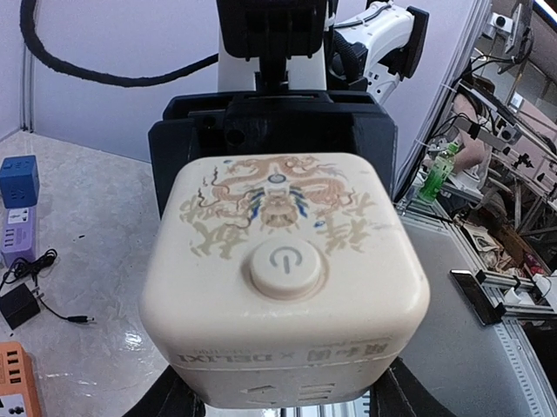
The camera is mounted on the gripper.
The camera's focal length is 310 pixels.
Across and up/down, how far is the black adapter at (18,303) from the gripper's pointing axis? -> Left: 30.4 cm / down: 12.5 cm
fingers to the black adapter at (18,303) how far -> About 35.0 cm
